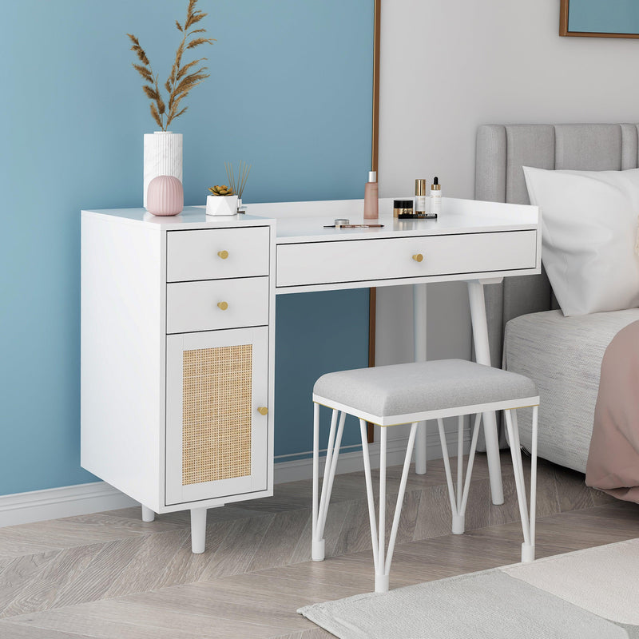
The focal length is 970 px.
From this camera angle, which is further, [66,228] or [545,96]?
[545,96]

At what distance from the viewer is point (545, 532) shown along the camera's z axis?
8.35ft

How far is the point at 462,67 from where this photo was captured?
3088 mm

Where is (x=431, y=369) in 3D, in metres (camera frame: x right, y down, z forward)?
(0.26, 0.12, 2.26)

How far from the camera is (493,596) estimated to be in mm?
2127

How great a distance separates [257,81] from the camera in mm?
2730

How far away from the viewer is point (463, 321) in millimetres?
3197

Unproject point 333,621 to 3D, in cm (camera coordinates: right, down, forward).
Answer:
(3, 62, 200)

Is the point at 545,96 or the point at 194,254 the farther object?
the point at 545,96

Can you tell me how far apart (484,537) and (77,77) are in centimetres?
157

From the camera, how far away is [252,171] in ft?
9.06

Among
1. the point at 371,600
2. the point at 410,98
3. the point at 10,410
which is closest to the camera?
the point at 371,600

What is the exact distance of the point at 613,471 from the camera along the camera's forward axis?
8.56ft

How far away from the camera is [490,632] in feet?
6.45

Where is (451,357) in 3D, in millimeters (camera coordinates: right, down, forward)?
(435, 125, 3205)

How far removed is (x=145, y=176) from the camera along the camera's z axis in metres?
2.46

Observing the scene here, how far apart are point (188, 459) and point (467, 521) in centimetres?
82

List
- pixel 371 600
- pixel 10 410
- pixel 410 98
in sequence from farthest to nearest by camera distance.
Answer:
1. pixel 410 98
2. pixel 10 410
3. pixel 371 600

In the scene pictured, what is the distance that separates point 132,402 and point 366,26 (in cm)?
134

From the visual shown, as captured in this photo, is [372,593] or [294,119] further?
[294,119]

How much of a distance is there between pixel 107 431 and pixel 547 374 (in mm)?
1343

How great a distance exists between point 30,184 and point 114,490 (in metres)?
0.85

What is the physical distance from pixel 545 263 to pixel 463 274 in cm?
65
